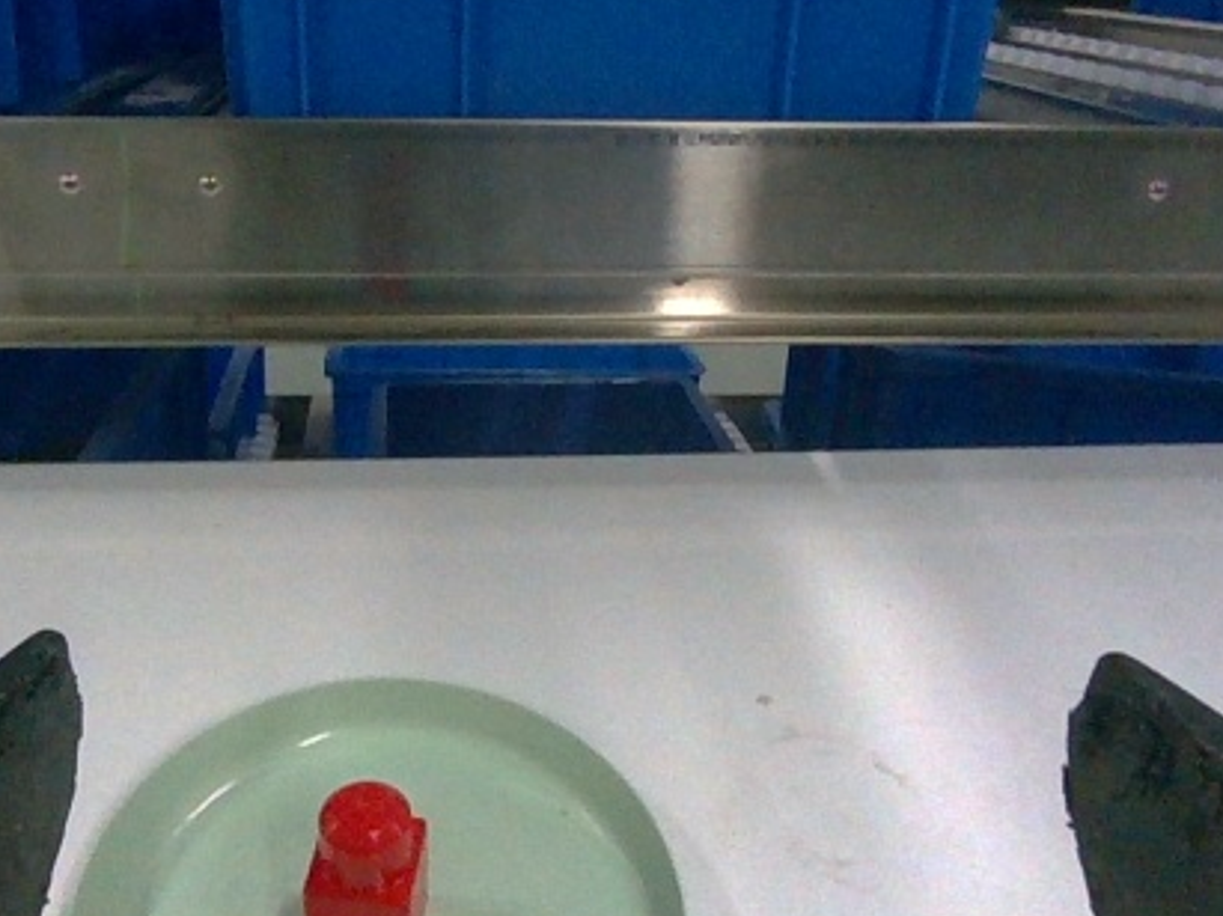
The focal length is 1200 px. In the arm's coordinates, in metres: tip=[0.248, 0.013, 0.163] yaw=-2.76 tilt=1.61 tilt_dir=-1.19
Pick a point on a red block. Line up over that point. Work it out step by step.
Red block: pixel (364, 893)
Where the gripper would land: below the picture
Error right in the picture ~ -0.038 m
Error up in the picture ~ 0.145 m
Picture right, in the arm's axes = (cos(yaw), sin(yaw)) = (cos(-2.76), sin(-2.76)) = (-0.928, -0.372)
Picture up, in the arm's axes = (-sin(yaw), cos(yaw)) = (0.372, -0.928)
Move = error right * picture right + error up * picture up = -0.038 * (-0.928, -0.372) + 0.145 * (0.372, -0.928) = (0.089, -0.120) m
New position = tip + move = (0.248, 0.013) + (0.089, -0.120) = (0.337, -0.107) m
Distance to move = sqrt(0.089**2 + (-0.120)**2) = 0.149 m
Lined up before moving (within 0.02 m)? 0.149 >= 0.02, so no
